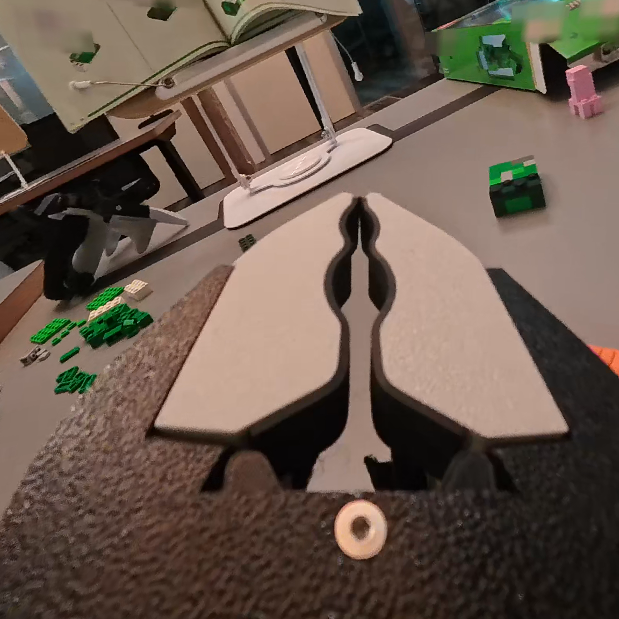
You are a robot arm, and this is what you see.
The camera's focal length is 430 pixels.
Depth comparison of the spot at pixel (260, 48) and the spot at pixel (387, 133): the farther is the spot at pixel (387, 133).
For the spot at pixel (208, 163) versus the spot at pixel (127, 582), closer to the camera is the spot at pixel (127, 582).
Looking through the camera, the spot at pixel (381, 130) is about 55.4 cm away.
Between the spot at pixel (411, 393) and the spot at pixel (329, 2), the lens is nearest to the spot at pixel (411, 393).
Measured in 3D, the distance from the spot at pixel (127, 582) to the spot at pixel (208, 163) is 401.6 cm.
